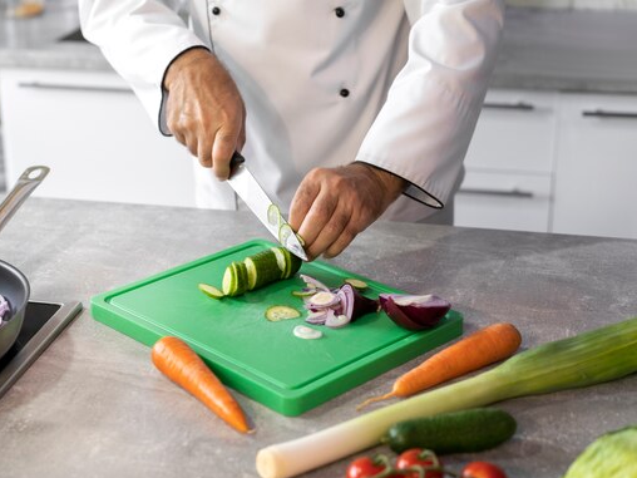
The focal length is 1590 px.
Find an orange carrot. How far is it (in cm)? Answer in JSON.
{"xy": [457, 360], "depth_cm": 172.0}
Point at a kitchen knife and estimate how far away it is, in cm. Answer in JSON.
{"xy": [263, 206], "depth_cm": 196.5}
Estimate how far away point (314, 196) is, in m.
1.943
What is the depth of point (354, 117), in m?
2.359
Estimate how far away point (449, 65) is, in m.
2.076
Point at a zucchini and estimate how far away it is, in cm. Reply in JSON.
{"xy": [453, 432], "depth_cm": 157.3}
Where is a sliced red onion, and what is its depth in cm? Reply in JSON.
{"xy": [414, 310], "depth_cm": 177.8}
